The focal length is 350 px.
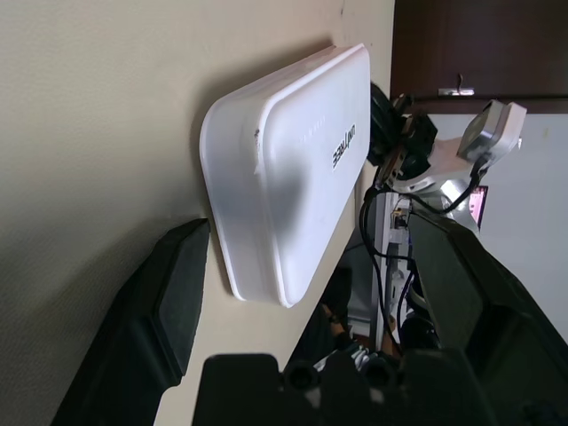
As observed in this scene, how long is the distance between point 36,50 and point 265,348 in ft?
0.588

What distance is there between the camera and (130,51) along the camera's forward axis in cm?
9.0

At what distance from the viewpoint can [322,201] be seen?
6.66 inches

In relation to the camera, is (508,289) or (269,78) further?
(269,78)

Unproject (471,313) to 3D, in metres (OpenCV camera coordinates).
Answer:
(0.043, 0.023, 0.080)

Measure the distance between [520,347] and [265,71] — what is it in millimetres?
139

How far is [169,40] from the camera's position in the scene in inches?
4.04

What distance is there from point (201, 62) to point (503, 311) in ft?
0.364

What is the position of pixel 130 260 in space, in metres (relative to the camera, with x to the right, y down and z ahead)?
(-0.044, 0.013, 0.099)

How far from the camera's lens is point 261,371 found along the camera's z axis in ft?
0.211

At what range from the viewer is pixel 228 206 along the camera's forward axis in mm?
123

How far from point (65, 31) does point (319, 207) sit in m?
0.116

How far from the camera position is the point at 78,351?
87 mm

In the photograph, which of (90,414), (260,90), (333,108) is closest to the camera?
(90,414)

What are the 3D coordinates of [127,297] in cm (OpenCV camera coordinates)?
(-3.6, 1.9, 8.1)

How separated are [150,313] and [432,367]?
0.058m

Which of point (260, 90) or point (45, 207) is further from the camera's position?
point (260, 90)

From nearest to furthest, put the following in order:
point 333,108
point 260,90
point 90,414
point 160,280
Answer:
point 90,414 → point 160,280 → point 260,90 → point 333,108

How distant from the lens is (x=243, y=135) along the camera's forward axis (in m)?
0.108

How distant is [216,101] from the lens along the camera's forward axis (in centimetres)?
12.1

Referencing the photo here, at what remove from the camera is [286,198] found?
0.416ft

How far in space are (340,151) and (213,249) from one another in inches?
3.81

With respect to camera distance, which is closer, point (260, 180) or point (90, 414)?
point (90, 414)
